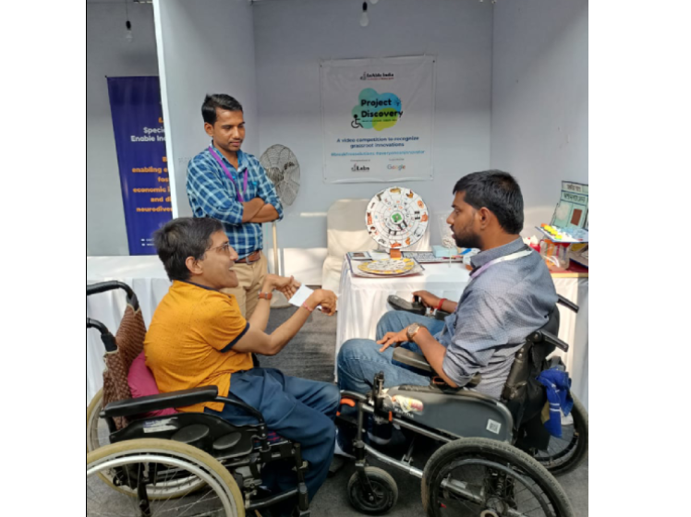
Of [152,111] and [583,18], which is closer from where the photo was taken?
[583,18]

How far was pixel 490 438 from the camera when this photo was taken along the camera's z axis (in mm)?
1599

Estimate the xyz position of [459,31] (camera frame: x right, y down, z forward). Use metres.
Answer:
(1.20, -2.38, 4.92)

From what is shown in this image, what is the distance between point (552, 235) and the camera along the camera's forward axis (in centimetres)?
270

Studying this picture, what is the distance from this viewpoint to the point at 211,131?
2529mm

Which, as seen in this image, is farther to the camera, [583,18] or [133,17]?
[133,17]

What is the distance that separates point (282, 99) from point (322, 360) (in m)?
2.95

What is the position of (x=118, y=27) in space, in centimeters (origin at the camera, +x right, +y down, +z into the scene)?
(-211, -215, 429)

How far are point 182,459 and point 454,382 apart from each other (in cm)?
92

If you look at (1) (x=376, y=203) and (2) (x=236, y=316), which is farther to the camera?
(1) (x=376, y=203)

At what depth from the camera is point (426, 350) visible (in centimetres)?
174

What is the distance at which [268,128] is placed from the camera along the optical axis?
5.10m

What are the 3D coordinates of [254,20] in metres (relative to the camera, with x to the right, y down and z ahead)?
(-0.95, -2.49, 4.87)

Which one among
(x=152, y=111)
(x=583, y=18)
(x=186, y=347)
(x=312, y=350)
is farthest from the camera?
(x=152, y=111)

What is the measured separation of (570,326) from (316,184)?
325 cm

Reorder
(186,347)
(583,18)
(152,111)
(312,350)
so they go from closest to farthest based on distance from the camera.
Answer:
(186,347) → (583,18) → (312,350) → (152,111)

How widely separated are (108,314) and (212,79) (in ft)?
5.83

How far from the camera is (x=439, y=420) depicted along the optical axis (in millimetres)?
1699

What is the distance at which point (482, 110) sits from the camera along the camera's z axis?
5105mm

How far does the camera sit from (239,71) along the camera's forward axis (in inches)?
165

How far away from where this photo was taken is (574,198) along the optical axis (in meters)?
3.17

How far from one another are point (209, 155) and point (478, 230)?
4.84 ft

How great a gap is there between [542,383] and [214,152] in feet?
6.26
